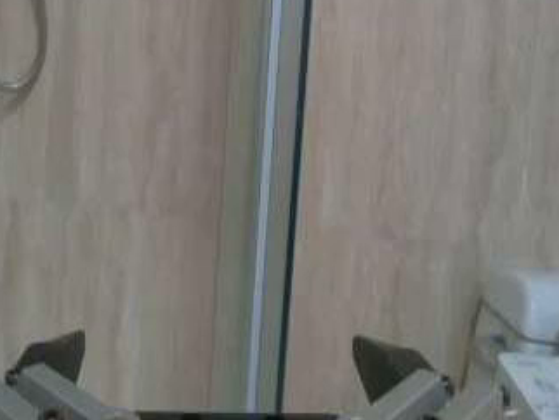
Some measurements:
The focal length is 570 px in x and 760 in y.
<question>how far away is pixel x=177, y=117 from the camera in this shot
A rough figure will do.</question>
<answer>0.97 meters</answer>
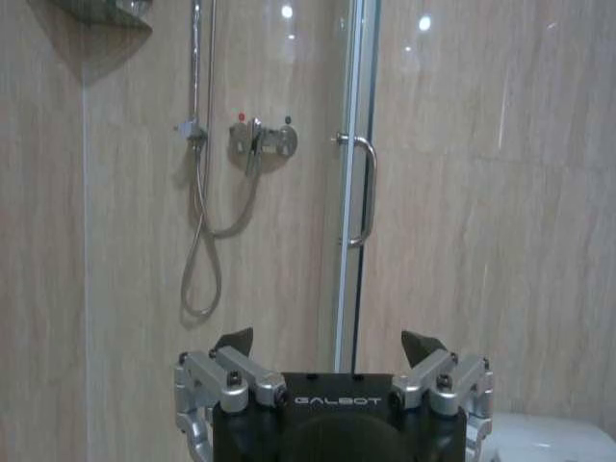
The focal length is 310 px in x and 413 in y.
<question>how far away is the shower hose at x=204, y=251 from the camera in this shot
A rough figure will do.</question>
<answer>1.01 meters</answer>
